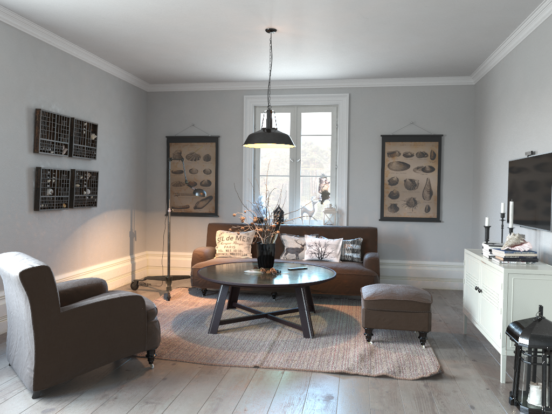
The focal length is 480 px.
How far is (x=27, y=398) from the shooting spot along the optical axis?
2.82 m

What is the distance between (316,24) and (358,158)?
8.08 ft

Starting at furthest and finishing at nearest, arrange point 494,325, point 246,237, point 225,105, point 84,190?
point 225,105 > point 246,237 > point 84,190 > point 494,325

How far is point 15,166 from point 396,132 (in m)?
4.45

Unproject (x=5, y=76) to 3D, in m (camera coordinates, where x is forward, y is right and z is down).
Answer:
(4.10, -2.32, -1.09)

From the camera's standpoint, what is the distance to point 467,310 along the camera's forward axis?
4.12 metres

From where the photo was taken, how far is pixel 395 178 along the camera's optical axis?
6.28 metres

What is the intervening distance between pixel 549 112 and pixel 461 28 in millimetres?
1140

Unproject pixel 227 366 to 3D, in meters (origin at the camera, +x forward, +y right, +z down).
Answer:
(3.38, -0.34, 1.15)

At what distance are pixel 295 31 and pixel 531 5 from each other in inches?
77.1

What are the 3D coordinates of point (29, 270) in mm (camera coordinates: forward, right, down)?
(2751, -1419, 385)

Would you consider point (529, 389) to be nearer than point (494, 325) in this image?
Yes

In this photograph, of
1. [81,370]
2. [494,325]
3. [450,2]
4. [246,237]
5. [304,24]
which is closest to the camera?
[81,370]

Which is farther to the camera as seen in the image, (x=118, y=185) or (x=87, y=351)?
(x=118, y=185)

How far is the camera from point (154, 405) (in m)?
2.76

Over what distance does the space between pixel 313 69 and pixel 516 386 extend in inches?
165

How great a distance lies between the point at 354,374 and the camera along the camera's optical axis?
10.7 ft

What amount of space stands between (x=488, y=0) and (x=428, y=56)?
1.52 m

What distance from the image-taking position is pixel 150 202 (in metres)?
6.90

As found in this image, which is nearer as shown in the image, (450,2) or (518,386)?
(518,386)

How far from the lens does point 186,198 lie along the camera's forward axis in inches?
267

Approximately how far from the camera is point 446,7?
3.84m

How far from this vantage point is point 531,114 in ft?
13.6
